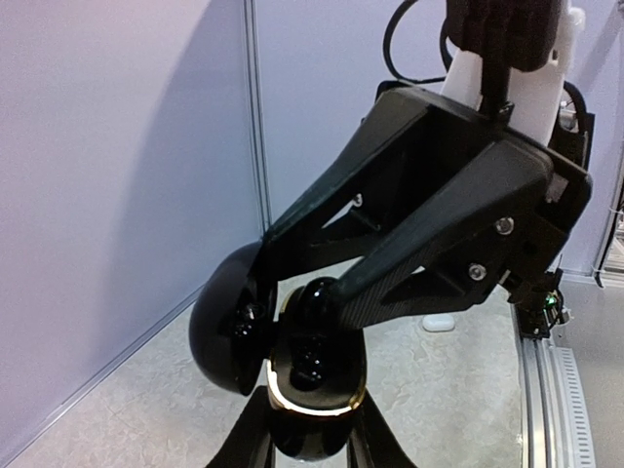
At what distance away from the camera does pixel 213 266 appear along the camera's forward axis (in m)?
0.85

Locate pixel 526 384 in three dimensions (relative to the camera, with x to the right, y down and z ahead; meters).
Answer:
(0.373, 0.265, 0.442)

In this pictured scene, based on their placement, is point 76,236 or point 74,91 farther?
point 76,236

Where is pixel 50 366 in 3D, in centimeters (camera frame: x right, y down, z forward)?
(-45.8, 24.1, 42.9)

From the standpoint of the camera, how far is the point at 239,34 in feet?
2.67

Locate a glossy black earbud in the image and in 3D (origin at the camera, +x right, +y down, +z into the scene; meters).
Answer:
[314,303], at (0.001, 0.019, 0.086)

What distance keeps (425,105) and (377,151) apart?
3.2 centimetres

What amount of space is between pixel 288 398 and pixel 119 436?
0.53m

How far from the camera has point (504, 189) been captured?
0.263 feet

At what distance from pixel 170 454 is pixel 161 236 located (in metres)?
0.45

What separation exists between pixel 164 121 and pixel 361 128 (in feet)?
2.15

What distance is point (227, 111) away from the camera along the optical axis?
830mm

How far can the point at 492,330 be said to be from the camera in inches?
23.03

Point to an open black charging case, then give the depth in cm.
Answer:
(314, 374), 7.1 cm

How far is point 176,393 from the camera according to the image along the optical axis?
0.49 m

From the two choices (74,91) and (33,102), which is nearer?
(33,102)

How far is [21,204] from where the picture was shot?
14.92 inches

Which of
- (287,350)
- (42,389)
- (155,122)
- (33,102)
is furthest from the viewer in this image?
(155,122)

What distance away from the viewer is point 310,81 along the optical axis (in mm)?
842
